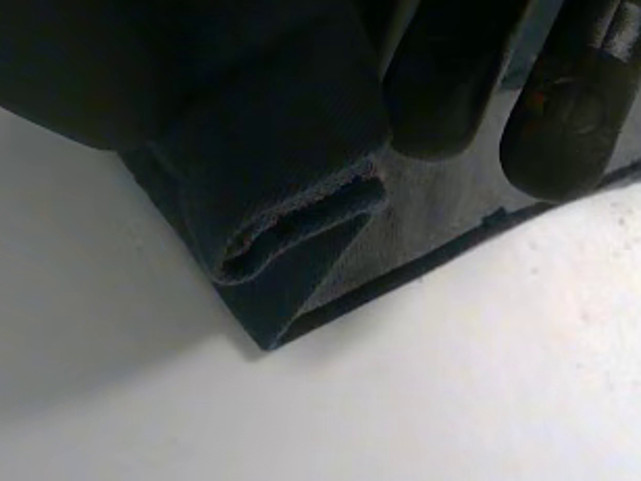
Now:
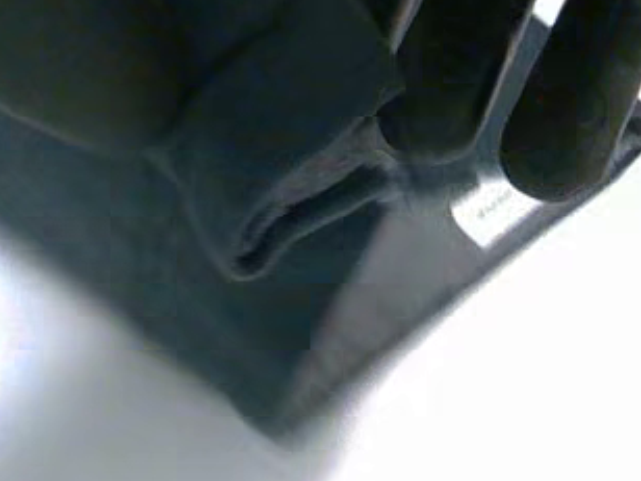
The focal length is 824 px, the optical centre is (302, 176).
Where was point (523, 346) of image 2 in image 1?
out of view
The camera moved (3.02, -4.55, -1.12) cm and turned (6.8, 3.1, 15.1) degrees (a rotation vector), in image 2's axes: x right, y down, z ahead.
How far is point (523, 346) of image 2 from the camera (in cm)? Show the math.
Match in image 1: out of view, so can't triangulate
Estimated depth: about 26.1 cm
